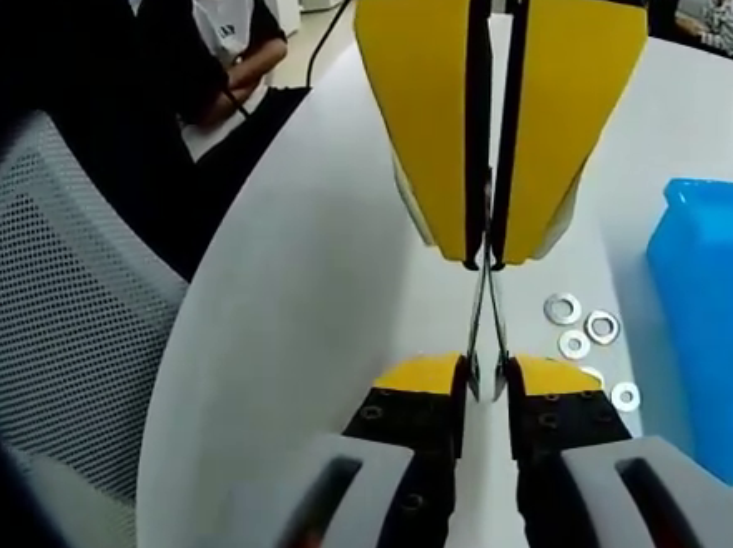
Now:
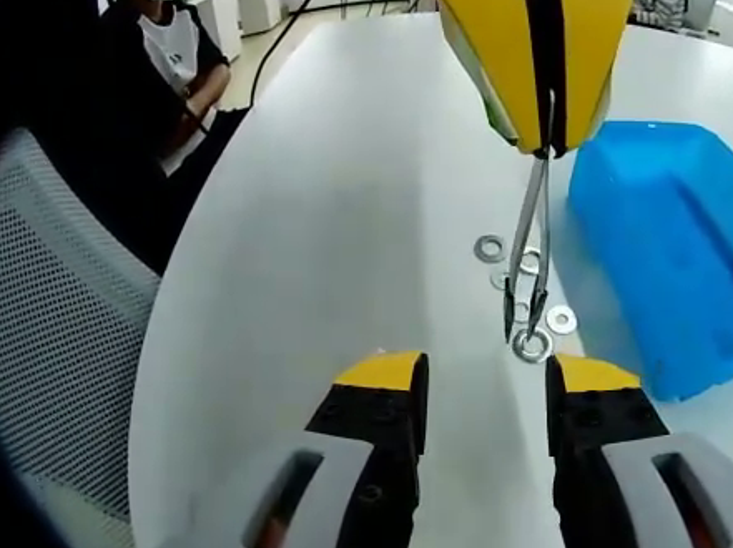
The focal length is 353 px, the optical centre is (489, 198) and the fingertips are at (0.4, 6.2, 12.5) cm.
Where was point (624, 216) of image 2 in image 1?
[699, 285]
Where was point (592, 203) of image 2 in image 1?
[670, 266]
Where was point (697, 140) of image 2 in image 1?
out of view
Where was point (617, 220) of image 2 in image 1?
[692, 288]
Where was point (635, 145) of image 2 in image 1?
[721, 205]
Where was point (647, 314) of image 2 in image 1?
[709, 400]
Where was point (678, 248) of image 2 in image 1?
out of view
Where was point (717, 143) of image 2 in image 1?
out of view
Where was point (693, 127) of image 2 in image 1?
out of view
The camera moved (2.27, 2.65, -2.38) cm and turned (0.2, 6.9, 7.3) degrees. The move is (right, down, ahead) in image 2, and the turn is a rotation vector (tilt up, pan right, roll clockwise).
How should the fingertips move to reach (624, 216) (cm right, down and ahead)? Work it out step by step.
In image 1: (699, 285)
Lens distortion: too large to triangulate
Depth ≈ 16.5 cm
Right of the camera ≈ 6.6 cm
Down from the camera ≈ 0.9 cm
Offset = (right, down, depth) - fingertips = (6.6, 0.9, 16.5) - (0.4, 6.2, 12.5) = (6.2, -5.3, 4.0) cm
If I closed now, would that point be between the fingertips? no
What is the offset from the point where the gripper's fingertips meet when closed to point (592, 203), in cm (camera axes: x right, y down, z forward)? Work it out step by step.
In image 1: (670, 266)
Lens distortion: too large to triangulate
Depth ≈ 20.0 cm
Right of the camera ≈ 6.0 cm
Down from the camera ≈ 0.3 cm
Offset = (right, down, depth) - fingertips = (6.0, 0.3, 20.0) - (0.4, 6.2, 12.5) = (5.6, -5.9, 7.5) cm
If I closed now, would that point be between the fingertips? no
